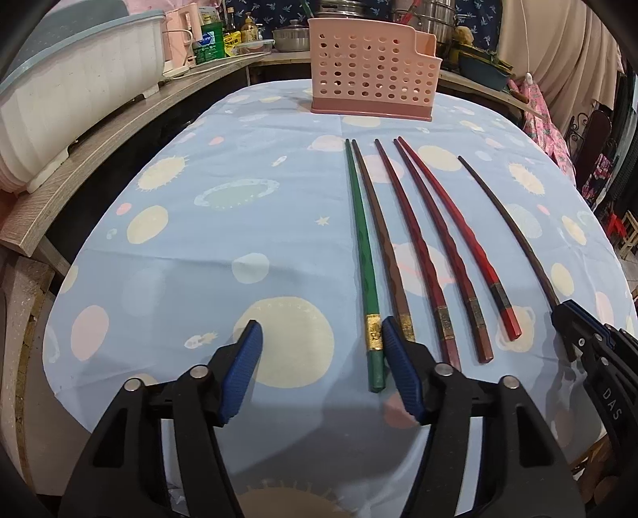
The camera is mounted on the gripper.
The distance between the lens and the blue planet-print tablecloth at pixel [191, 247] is 160 millimetres.
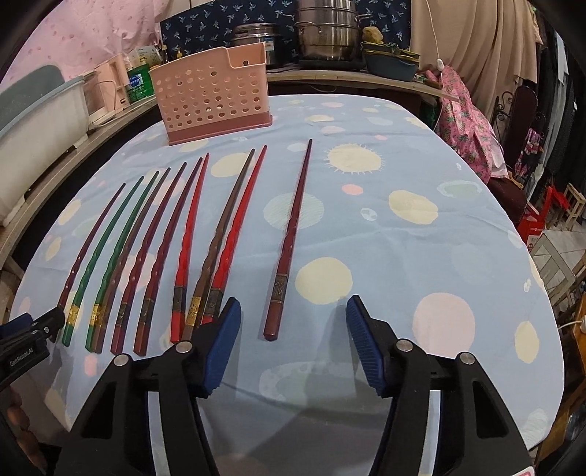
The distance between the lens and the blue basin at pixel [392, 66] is 595 millimetres.
